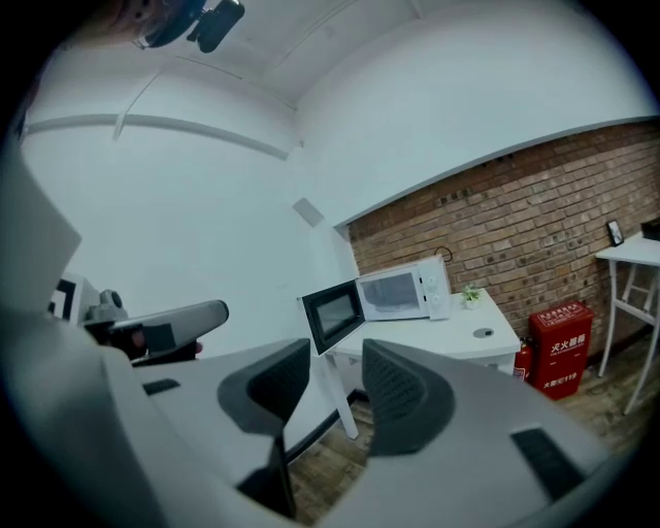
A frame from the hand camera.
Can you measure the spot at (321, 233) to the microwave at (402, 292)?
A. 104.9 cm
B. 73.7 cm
B

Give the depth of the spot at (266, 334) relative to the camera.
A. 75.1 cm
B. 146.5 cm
A

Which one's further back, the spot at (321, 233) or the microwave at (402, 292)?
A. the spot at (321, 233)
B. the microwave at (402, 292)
A

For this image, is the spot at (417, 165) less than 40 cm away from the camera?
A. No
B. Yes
A

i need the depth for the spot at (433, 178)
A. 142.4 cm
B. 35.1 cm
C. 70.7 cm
C

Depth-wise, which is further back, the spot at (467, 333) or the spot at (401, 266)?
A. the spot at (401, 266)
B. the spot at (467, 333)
A

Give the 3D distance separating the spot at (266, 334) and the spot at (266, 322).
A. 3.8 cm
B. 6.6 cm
B

